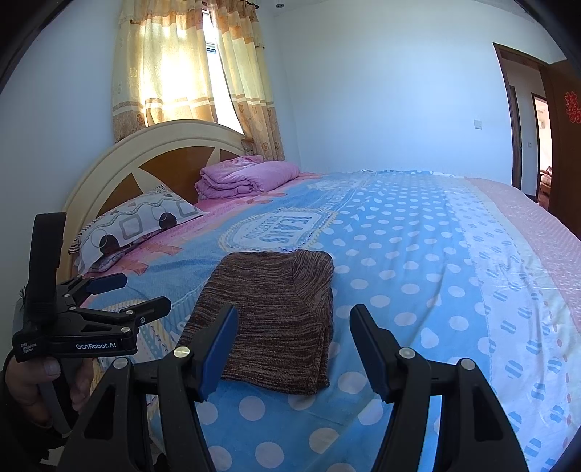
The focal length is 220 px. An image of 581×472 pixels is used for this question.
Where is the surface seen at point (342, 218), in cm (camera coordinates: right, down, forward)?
(14.2, -8.8, 61.1)

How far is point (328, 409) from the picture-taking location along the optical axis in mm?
167

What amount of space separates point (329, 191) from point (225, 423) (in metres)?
0.881

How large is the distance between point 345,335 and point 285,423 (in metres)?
0.124

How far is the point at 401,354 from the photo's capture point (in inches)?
2.91

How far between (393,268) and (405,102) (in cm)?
215.6

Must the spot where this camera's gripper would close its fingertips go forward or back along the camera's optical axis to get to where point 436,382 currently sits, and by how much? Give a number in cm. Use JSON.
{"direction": "back", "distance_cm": 6.8}

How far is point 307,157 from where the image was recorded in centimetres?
234.2

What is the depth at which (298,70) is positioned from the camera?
1.884 metres

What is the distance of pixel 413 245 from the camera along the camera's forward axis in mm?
415

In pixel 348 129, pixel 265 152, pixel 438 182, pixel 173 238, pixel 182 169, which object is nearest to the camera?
pixel 173 238

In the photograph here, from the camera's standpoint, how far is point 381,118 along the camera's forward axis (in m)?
1.816

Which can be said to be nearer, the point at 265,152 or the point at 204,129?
the point at 204,129

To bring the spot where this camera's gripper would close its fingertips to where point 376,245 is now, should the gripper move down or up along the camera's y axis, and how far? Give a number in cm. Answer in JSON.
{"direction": "up", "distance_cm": 4.5}

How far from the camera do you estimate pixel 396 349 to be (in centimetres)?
7.9

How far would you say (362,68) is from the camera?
63.78 inches

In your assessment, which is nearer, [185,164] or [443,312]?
[443,312]

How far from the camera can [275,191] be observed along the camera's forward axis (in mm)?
1052

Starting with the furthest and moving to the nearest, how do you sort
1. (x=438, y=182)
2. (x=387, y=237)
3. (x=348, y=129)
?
(x=348, y=129)
(x=438, y=182)
(x=387, y=237)

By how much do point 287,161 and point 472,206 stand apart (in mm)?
1994

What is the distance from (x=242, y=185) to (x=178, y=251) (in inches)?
25.21

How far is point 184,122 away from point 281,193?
2.429ft

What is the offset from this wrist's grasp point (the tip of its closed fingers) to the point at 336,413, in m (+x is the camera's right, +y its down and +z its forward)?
(0.040, 0.112, 0.032)

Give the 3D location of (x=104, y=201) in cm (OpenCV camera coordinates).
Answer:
(-87.6, -22.8, 75.5)

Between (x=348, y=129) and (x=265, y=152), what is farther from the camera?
(x=348, y=129)

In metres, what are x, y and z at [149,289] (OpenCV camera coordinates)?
(-0.295, 0.082, 0.391)

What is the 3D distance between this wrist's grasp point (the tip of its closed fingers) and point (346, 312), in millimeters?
178
